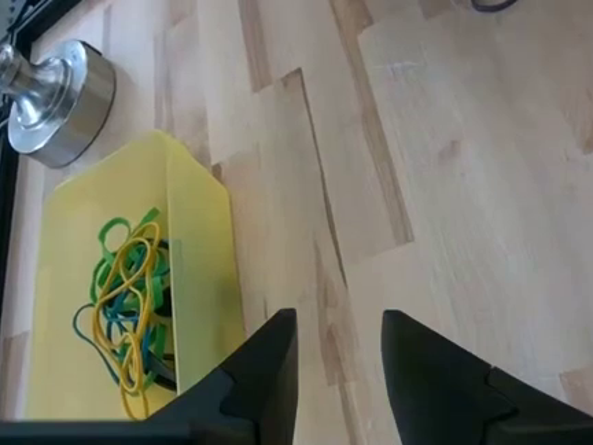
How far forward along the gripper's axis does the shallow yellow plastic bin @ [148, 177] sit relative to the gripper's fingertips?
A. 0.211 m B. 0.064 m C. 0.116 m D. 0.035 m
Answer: A
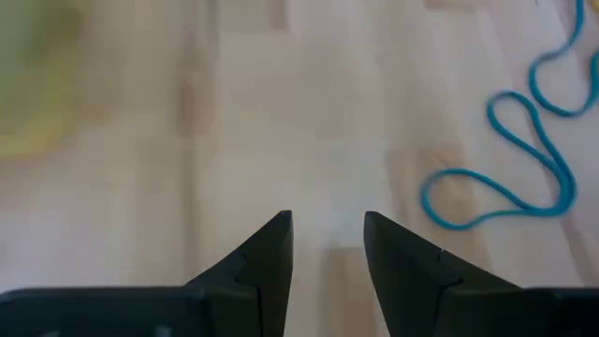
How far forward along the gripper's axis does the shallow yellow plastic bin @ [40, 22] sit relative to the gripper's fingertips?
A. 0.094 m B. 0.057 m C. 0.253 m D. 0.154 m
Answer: A
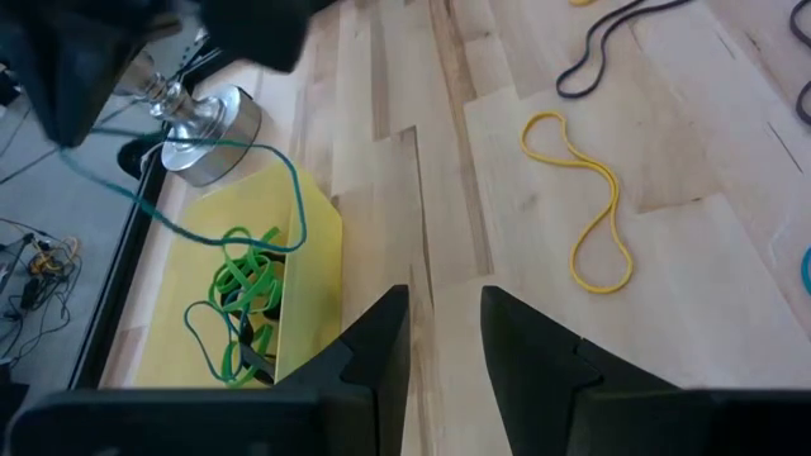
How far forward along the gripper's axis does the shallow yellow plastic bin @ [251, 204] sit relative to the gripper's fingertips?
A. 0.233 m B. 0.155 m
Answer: A
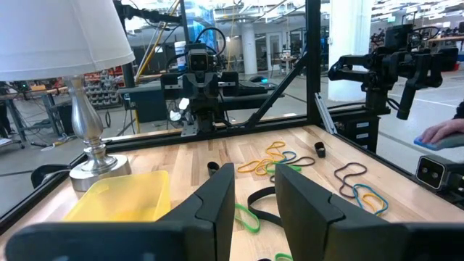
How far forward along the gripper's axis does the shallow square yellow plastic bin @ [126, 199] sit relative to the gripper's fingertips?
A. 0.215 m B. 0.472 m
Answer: A
